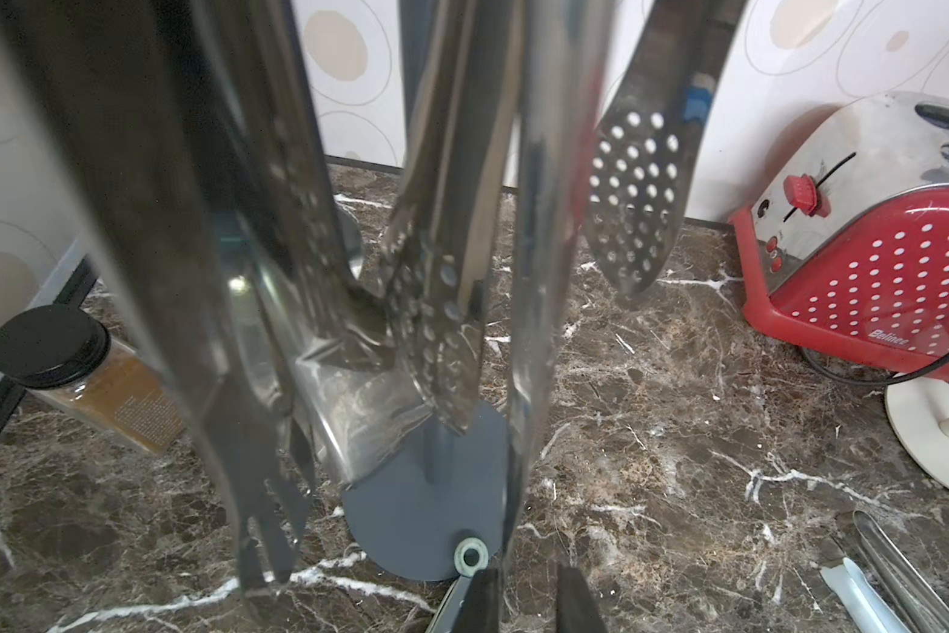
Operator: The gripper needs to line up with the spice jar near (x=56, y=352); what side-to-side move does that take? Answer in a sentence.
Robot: That's 24.5 cm to the left.
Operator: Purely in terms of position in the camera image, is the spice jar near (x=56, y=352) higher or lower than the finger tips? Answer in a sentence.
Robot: The spice jar near (x=56, y=352) is higher in the camera image.
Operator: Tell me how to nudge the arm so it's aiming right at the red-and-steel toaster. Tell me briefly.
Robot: About 30.9 cm to the right and 2.0 cm up.
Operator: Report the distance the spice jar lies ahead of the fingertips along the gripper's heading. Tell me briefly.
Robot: 12.8 cm along the approach axis.
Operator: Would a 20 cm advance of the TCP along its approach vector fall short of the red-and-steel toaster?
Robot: Yes.
